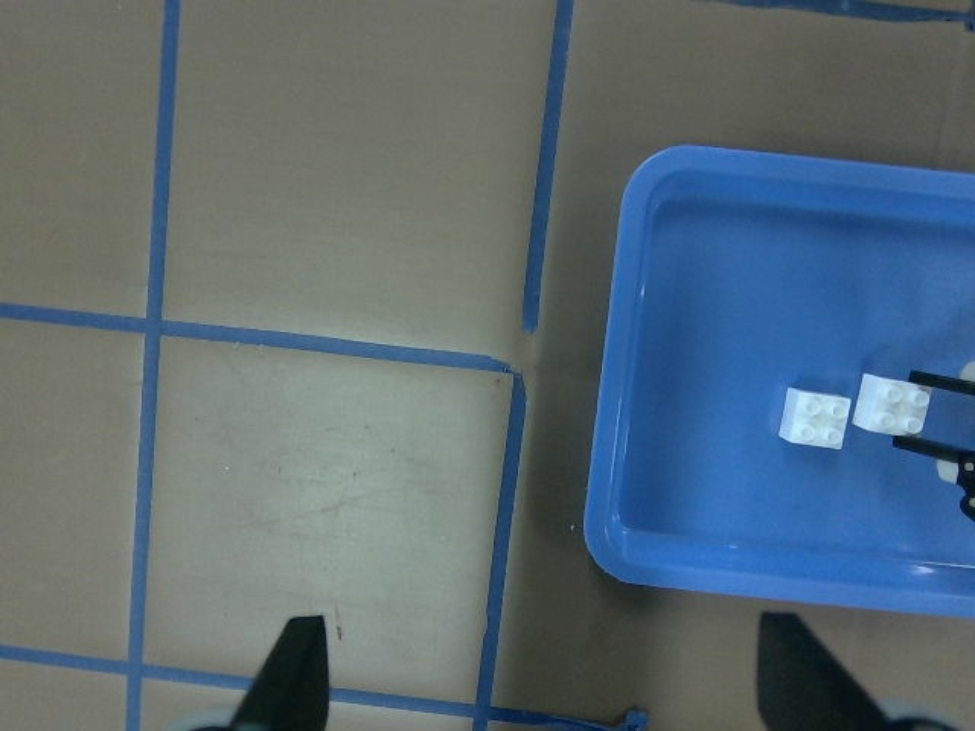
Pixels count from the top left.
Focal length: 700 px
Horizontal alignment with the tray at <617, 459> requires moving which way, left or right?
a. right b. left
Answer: a. right
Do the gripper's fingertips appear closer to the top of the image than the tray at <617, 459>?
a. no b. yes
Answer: a. no
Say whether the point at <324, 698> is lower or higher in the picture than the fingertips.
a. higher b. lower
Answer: b. lower
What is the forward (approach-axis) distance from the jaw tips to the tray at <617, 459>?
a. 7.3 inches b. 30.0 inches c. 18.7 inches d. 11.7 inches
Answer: d. 11.7 inches
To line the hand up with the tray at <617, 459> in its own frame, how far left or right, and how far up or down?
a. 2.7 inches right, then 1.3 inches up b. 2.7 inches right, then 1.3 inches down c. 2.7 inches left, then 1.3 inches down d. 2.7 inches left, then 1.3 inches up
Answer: b. 2.7 inches right, then 1.3 inches down
